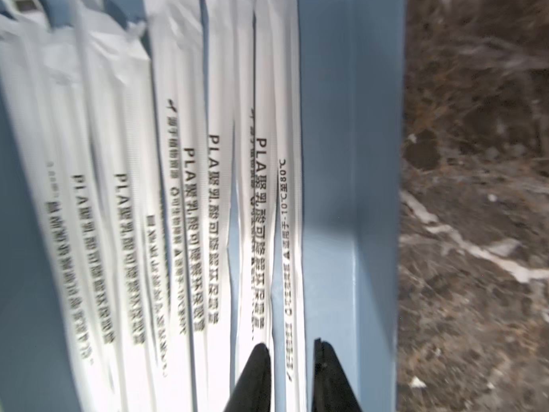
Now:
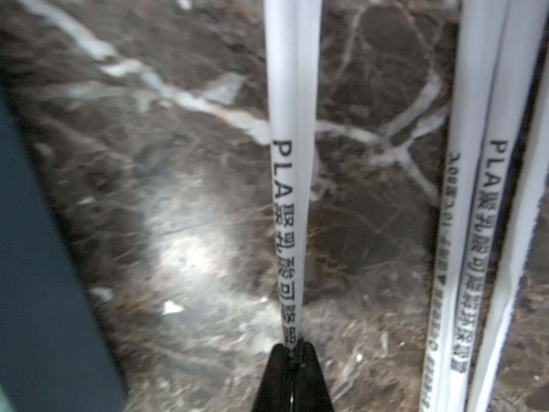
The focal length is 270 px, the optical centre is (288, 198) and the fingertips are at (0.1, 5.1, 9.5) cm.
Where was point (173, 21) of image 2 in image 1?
[481, 207]
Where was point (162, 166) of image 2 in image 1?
[444, 288]
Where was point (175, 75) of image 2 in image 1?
[472, 236]
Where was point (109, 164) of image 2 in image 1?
[409, 283]
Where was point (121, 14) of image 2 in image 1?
[449, 200]
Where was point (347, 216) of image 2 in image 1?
out of view
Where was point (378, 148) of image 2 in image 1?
out of view
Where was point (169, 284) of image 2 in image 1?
[421, 365]
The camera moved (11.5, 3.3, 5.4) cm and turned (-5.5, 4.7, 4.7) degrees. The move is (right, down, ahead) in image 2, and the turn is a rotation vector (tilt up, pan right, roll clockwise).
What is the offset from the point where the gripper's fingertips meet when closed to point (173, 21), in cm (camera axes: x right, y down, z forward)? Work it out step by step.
Match in image 1: (481, 207)
Lens distortion: small
Without the rotation = (481, 207) rotated by (5.5, -4.7, -4.7) degrees = (449, 167)
Parallax in x = 449 - 173 = 276 px
Pixels from centre = 449 - 288 = 161 px
Depth = (focal length · move right - pixels from centre · move ahead) / parallax = (270 · 11.5 - 161 · 5.4) / 276 = (3105 - 869.4) / 276 = 2235.6 / 276 = 8.1 cm
Right of the camera ≈ -3.5 cm
Down from the camera ≈ -5.0 cm
From the fingertips = (right, down, depth) - fingertips = (-3.5, -5.0, 8.1) - (0.1, 5.1, 9.5) = (-3.6, -10.1, -1.4) cm
Would closing now pinch that exact spot? no
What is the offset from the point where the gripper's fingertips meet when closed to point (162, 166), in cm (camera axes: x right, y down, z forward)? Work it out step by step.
Match in image 1: (444, 288)
Lens distortion: small
Without the rotation = (444, 288) rotated by (5.5, -4.7, -4.7) degrees = (418, 246)
Parallax in x = 418 - 162 = 256 px
Pixels from centre = 418 - 288 = 130 px
Depth = (focal length · move right - pixels from centre · move ahead) / parallax = (270 · 11.5 - 130 · 5.4) / 256 = (3105 - 702) / 256 = 2403 / 256 = 9.4 cm
Right of the camera = (x - centre x) · depth / focal length = (162 - 288) · 9.4 / 270 = -4.4 cm
Down from the camera = (y - centre y) · depth / focal length = (166 - 198) · 9.4 / 270 = -1.1 cm
From the fingertips = (right, down, depth) - fingertips = (-4.4, -1.1, 9.4) - (0.1, 5.1, 9.5) = (-4.5, -6.2, -0.1) cm
Would closing now pinch that exact spot? no
